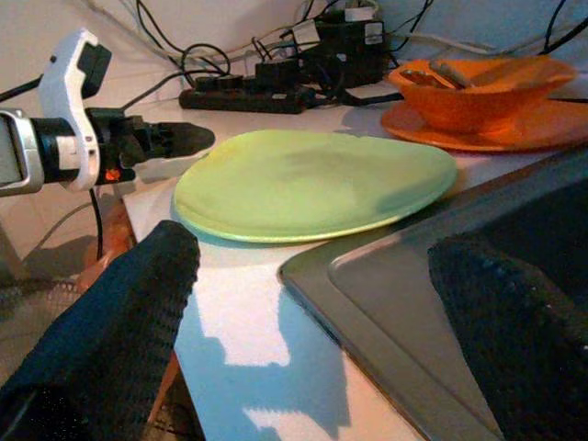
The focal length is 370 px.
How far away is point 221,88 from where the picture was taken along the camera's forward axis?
2.072 ft

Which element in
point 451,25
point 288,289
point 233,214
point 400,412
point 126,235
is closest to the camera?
point 400,412

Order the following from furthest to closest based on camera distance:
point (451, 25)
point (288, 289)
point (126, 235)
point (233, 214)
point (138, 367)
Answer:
point (451, 25) → point (126, 235) → point (233, 214) → point (288, 289) → point (138, 367)

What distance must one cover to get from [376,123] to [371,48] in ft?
0.897

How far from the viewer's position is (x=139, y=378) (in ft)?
0.218

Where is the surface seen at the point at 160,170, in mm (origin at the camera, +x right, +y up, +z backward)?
(-148, 48, -406)

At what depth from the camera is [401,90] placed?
15.03 inches

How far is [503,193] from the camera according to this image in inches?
10.93

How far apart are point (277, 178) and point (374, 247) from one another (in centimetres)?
13.3

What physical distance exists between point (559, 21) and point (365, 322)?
18.68 inches

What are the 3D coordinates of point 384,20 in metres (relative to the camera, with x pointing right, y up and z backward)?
(0.172, 0.367, -0.691)

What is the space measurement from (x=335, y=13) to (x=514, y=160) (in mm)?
494

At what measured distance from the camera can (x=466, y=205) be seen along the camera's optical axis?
26.4cm

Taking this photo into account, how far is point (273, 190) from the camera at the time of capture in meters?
0.309

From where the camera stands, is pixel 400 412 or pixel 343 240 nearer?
pixel 400 412

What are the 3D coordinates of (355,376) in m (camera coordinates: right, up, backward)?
(0.026, -0.068, -0.153)

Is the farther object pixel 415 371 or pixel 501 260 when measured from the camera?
pixel 415 371

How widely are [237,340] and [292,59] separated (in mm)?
496

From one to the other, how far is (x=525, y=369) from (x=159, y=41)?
80.1 cm

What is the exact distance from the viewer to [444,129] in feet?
1.287

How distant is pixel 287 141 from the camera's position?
0.401 metres

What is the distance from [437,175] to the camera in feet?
0.945

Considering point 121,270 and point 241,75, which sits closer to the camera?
point 121,270
